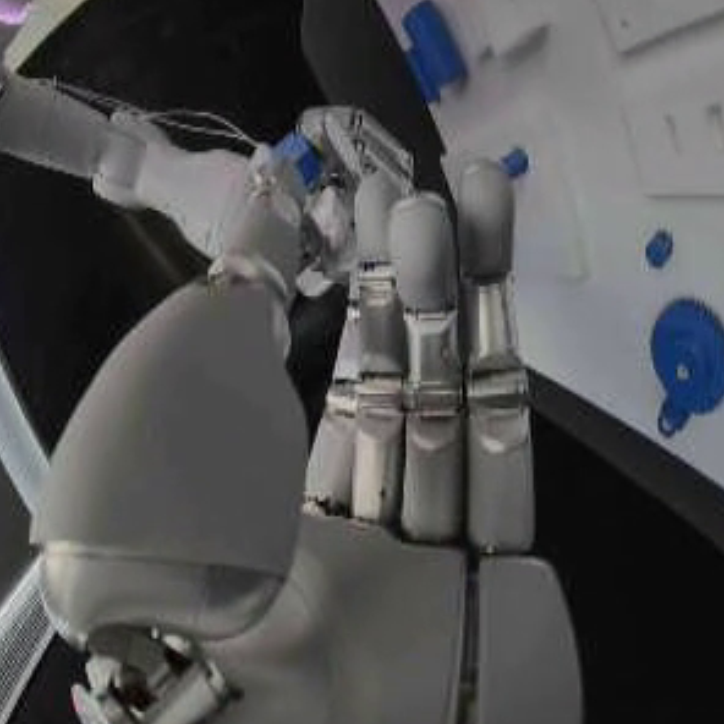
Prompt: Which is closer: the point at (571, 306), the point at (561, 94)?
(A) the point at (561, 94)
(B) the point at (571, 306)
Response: (A) the point at (561, 94)

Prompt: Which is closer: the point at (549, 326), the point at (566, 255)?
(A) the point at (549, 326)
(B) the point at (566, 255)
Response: (B) the point at (566, 255)

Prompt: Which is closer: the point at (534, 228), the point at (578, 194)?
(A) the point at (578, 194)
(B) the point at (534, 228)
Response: (A) the point at (578, 194)

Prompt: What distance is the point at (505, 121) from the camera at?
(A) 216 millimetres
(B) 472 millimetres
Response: (A) 216 millimetres

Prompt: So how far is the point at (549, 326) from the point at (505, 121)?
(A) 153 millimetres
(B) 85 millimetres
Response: (A) 153 millimetres

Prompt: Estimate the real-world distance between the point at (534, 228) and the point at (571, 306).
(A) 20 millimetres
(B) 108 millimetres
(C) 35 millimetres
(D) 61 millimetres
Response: (D) 61 millimetres

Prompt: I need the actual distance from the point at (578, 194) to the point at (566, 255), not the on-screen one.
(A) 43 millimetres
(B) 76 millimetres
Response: (A) 43 millimetres

